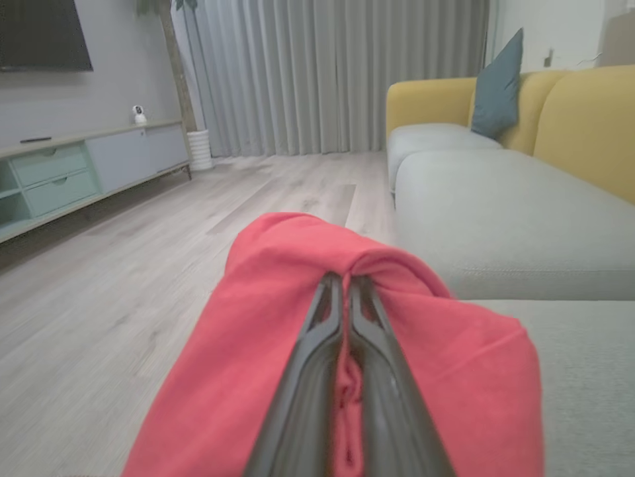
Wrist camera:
Looking at this photo, what's the depth of the teal cushion at <498, 86>?
[A] 1.1m [B] 1.6m
-> [B] 1.6m
Roughly how far is pixel <134, 318> from the teal cushion at <498, 86> in the actual scene?
[A] 1.9m [B] 1.2m
-> [A] 1.9m
For pixel <152, 42> and pixel <599, 32>, how much farther from the camera is the first?
[A] 1.7m [B] 2.5m
-> [A] 1.7m
What is the true 3D distance from pixel <12, 133> to pixel <296, 101>?
[A] 2.5m [B] 4.2m
-> [A] 2.5m
How far does the camera sit from pixel <296, 101>?
[A] 3.6m [B] 1.7m [C] 2.5m
-> [A] 3.6m
